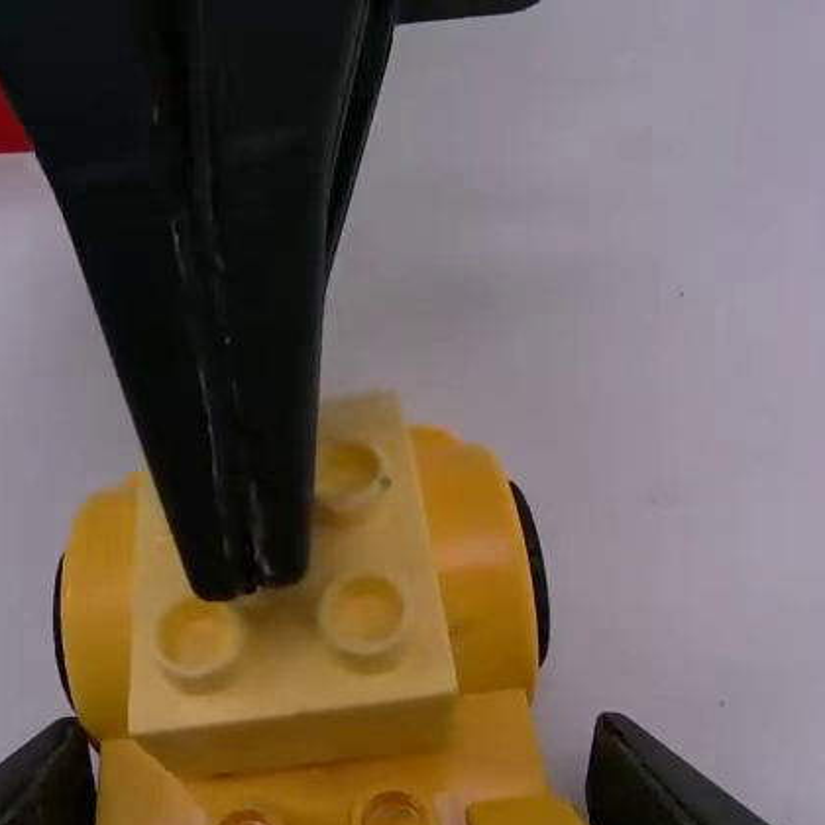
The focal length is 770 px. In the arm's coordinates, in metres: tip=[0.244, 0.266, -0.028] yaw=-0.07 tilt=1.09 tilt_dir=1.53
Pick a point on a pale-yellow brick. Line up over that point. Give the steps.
Pale-yellow brick: pixel (348, 558)
Spot straight below the gripper: (345, 762)
Offset right in the image ≈ 0.002 m
Offset up in the image ≈ 0.012 m
Image right, in the arm's axes = (cos(yaw), sin(yaw)) = (cos(-0.07), sin(-0.07)) = (0.998, -0.070)
Image up, in the arm's axes = (-sin(yaw), cos(yaw)) = (0.070, 0.998)
Move = offset right × image right + offset up × image up = 0.002 × (0.998, -0.070) + 0.012 × (0.070, 0.998) = (0.003, 0.012) m
Target = tip + move = (0.244, 0.266) + (0.003, 0.012) = (0.247, 0.278) m
Distance to move = √(0.003² + 0.012²) = 0.012 m
Lined up before the move (within 0.02 m)? 0.012 < 0.02, so yes
